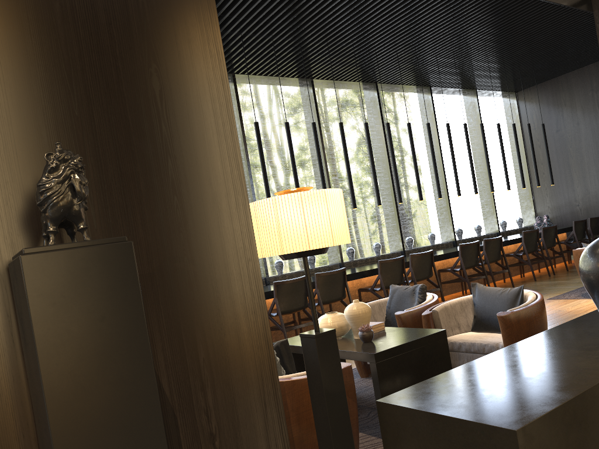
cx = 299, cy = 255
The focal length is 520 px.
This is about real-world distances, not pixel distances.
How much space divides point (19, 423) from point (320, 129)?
7.94 meters

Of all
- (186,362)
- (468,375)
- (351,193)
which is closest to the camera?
(186,362)

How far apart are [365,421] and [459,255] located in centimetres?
483

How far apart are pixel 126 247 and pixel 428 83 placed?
1007cm

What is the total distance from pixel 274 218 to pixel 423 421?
86 centimetres

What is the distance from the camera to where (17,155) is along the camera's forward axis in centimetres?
136

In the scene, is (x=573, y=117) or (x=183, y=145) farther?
(x=573, y=117)

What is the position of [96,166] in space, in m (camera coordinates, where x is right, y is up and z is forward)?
(-0.58, 0.25, 1.47)

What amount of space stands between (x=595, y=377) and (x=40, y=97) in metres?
1.94

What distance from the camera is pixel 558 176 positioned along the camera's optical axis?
38.1ft

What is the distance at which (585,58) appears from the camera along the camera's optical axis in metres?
10.2

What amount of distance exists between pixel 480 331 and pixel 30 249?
10.4ft

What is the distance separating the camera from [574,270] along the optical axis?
881cm

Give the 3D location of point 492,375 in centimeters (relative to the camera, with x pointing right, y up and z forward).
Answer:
(74, -46, 198)

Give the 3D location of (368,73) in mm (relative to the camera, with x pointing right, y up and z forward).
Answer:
(1190, 3138, 8962)

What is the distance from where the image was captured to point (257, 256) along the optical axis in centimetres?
174

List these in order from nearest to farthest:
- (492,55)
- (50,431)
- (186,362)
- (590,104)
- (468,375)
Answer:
(50,431) → (186,362) → (468,375) → (492,55) → (590,104)

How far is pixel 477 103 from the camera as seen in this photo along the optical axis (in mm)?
11300

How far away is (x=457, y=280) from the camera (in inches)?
304

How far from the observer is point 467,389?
6.14ft

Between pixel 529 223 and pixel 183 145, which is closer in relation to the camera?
pixel 183 145

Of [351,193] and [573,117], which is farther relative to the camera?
[573,117]

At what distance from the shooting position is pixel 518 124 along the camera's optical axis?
12172mm
